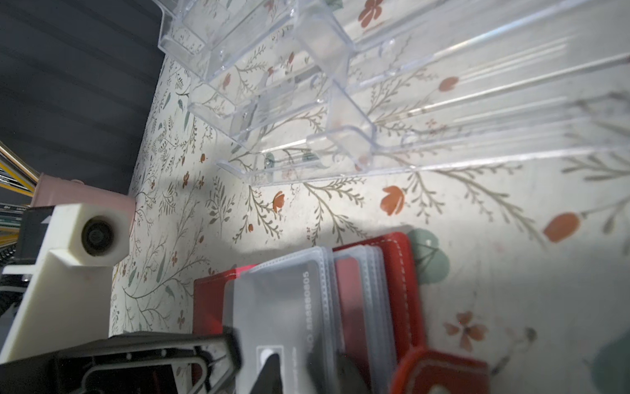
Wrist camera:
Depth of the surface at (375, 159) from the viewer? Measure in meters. 0.124 m
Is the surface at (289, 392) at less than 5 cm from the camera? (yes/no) no
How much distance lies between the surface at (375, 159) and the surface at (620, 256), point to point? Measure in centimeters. 7.9 cm
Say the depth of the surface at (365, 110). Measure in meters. 0.136 m
